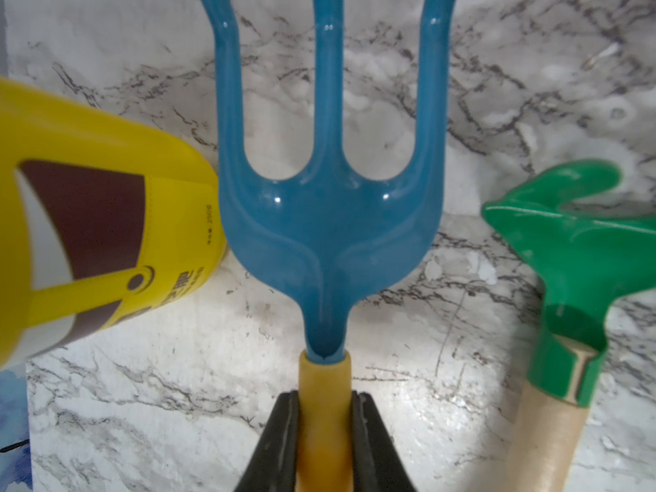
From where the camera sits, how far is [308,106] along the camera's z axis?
117 mm

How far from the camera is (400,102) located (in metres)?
0.109

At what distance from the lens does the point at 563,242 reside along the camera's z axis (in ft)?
0.312

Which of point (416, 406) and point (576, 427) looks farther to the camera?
point (416, 406)

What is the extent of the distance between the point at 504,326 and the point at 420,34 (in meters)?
0.109

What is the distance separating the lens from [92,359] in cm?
16.7

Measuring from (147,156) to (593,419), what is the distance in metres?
0.184

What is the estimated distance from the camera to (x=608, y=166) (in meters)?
0.095

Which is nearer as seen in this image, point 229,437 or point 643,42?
point 643,42

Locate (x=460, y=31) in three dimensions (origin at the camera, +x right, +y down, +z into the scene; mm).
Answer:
(48, -73, 102)

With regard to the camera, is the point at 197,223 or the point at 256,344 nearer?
the point at 197,223

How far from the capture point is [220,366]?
0.475 feet

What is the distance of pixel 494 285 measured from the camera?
0.358 feet

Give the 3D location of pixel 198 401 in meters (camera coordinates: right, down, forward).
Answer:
(-0.073, 0.082, 0.151)

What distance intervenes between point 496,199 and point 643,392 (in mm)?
83

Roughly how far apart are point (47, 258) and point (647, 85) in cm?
17.5

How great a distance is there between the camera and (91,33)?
0.139 m
